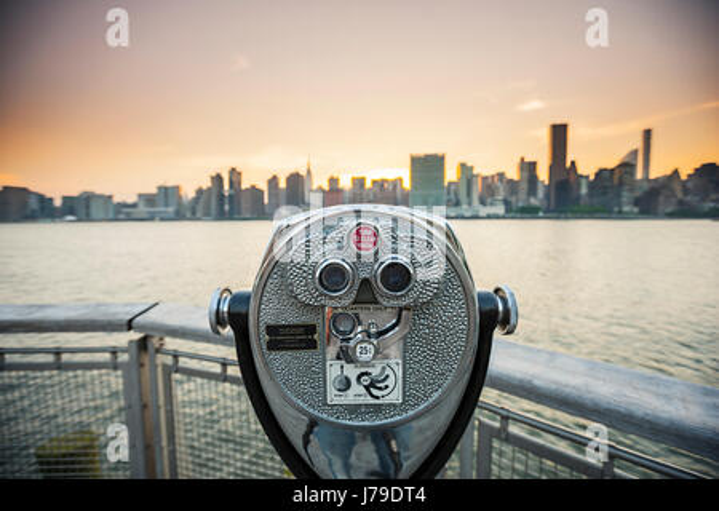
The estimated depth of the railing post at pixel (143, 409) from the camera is 1.71 meters.
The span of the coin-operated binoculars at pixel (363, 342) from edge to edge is 0.51 meters.
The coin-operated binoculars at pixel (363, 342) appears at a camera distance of 0.98 meters.
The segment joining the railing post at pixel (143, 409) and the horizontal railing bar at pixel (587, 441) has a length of 1.33 meters.
